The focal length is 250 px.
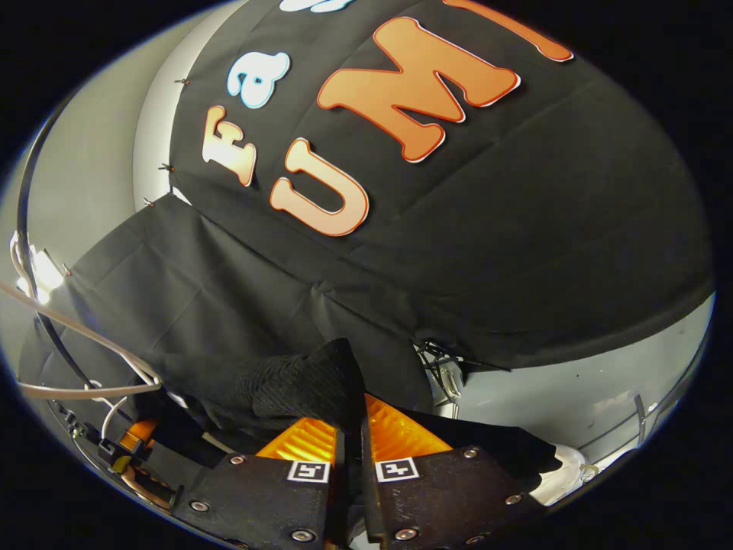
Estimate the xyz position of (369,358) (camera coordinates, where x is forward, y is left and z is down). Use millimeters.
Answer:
(982, -19, 401)

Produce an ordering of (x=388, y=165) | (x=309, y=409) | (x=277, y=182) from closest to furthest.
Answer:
(x=309, y=409) → (x=388, y=165) → (x=277, y=182)

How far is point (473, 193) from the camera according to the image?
522 mm

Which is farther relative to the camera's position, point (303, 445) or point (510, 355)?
point (510, 355)

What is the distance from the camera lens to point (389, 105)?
0.431 m

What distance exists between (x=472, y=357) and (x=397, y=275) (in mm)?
687

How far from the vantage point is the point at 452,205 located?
0.568 m

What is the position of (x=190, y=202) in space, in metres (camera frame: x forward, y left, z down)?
(1.057, 0.976, -0.472)

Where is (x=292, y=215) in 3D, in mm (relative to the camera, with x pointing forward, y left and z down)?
(814, 258, -243)

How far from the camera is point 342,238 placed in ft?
2.646

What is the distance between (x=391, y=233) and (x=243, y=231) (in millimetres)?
710

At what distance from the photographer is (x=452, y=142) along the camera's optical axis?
451 millimetres

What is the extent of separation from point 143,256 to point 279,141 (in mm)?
932

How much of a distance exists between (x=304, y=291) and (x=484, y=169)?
0.852 m

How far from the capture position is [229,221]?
1.010m

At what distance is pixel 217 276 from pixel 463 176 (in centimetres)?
102.2

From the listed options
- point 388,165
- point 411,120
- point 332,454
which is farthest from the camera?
point 388,165

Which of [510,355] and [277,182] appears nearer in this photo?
[277,182]

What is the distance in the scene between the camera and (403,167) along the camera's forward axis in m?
0.545

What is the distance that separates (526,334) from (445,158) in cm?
82.2

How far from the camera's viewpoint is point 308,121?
0.527 metres

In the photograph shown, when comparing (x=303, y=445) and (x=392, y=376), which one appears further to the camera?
(x=392, y=376)

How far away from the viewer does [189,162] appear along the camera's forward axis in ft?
2.684
